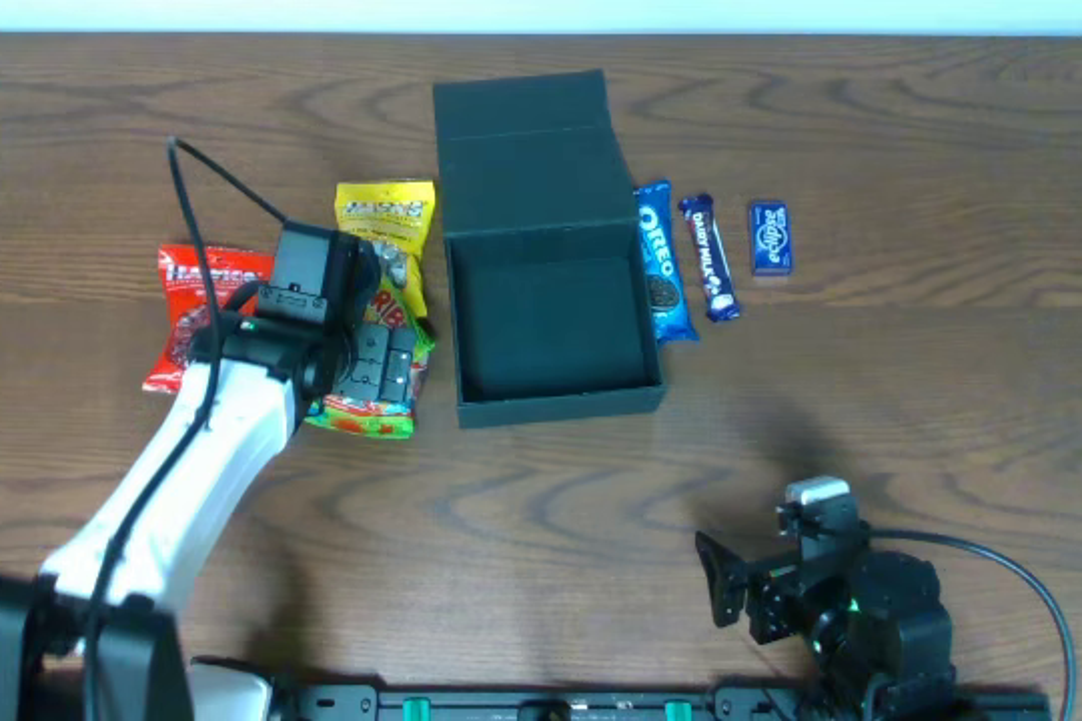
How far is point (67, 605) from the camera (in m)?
0.428
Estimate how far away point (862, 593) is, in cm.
60.4
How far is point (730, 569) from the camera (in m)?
0.713
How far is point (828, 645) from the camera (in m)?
0.681
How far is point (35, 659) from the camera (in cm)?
46.4
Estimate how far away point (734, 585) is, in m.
0.718
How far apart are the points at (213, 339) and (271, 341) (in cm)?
3.5
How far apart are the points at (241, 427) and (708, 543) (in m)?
0.416
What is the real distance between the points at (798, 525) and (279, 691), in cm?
46.2
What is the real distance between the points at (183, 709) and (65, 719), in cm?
5.4
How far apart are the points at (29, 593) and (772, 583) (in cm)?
50.9
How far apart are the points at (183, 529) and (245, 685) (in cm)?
23.6
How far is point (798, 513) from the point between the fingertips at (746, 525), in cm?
4.9
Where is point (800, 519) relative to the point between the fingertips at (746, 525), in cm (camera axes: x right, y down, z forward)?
4.9, -0.5, 0.3
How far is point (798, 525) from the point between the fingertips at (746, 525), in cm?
4.9
